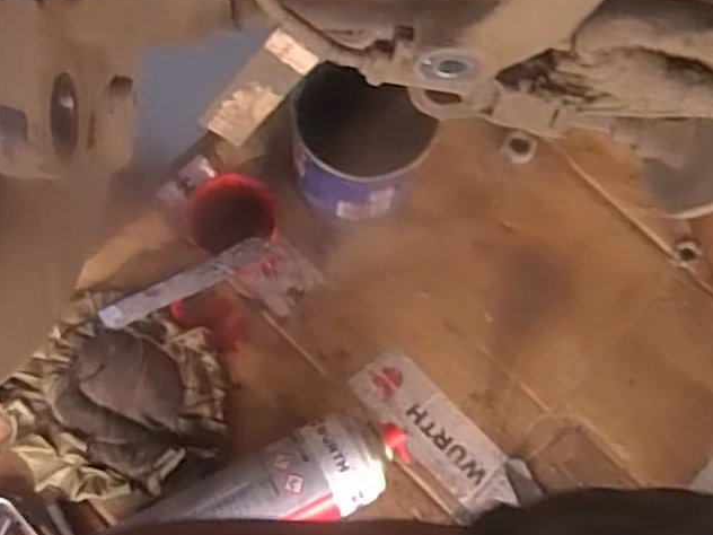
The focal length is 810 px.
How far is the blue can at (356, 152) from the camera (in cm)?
60.3
